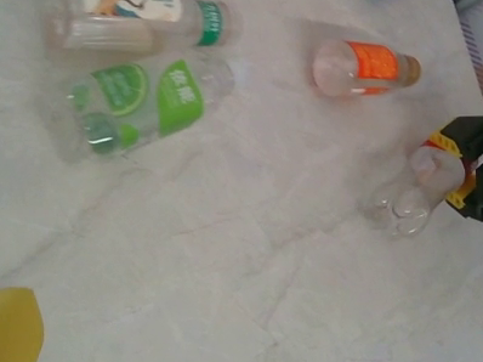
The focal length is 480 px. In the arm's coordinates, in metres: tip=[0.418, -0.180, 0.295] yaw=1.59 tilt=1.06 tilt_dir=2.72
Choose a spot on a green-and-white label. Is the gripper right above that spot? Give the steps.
Green-and-white label: pixel (210, 9)
Spot straight below the gripper: (7, 346)
Offset right in the picture: about 0.090 m
Offset up in the picture: about 0.262 m
Picture right, in the arm's axes = (cos(yaw), sin(yaw)) = (cos(1.59), sin(1.59)) = (-0.019, 1.000)
Picture up, in the arm's axes = (-sin(yaw), cos(yaw)) = (-1.000, -0.019)
Move = offset right * picture right + offset up * picture up = 0.090 * (-0.019, 1.000) + 0.262 * (-1.000, -0.019) = (-0.264, 0.085) m
Target = tip + move = (0.418, -0.180) + (-0.264, 0.085) = (0.154, -0.095) m
Distance to move = sqrt((-0.264)^2 + 0.085^2) = 0.277 m
Lined up (within 0.02 m)? 0.277 >= 0.02, so no
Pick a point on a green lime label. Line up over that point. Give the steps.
Green lime label: pixel (180, 100)
Spot straight below the gripper: (7, 346)
Offset right in the picture: about 0.069 m
Offset up in the picture: about 0.165 m
Picture right, in the arm's axes = (cos(yaw), sin(yaw)) = (cos(1.59), sin(1.59)) = (-0.019, 1.000)
Picture up, in the arm's axes = (-sin(yaw), cos(yaw)) = (-1.000, -0.019)
Move = offset right * picture right + offset up * picture up = 0.069 * (-0.019, 1.000) + 0.165 * (-1.000, -0.019) = (-0.166, 0.066) m
Target = tip + move = (0.418, -0.180) + (-0.166, 0.066) = (0.252, -0.114) m
Distance to move = sqrt((-0.166)^2 + 0.066^2) = 0.179 m
Lined up before moving (within 0.02 m)? 0.179 >= 0.02, so no
